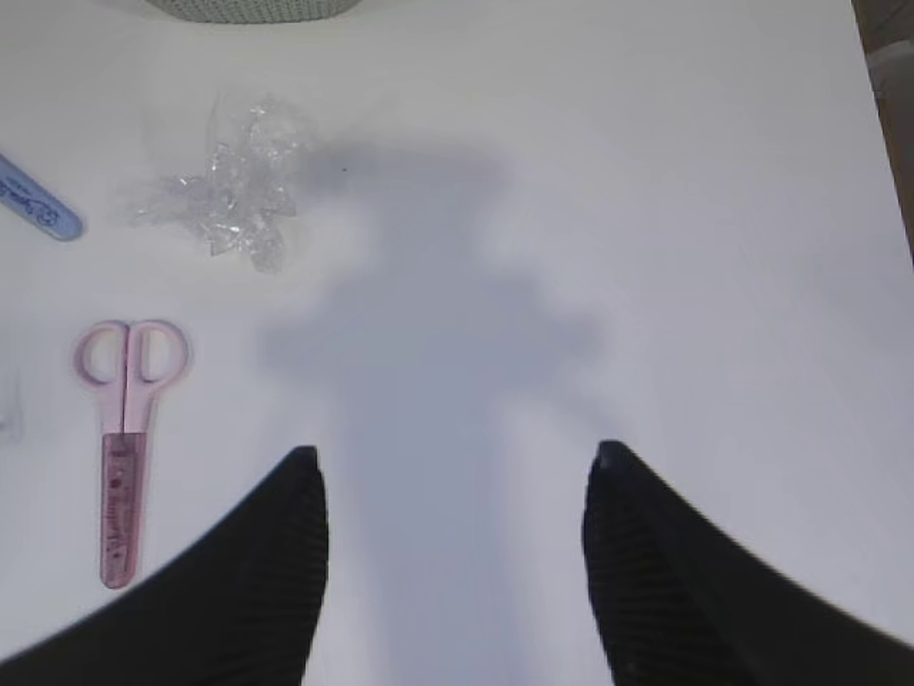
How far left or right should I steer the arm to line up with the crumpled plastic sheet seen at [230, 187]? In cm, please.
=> left 11
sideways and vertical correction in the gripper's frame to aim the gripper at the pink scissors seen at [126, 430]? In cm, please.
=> left 15 and down 11
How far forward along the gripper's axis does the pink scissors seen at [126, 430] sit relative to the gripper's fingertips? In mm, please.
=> 185
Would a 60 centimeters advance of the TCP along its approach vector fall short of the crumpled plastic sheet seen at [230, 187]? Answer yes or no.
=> No
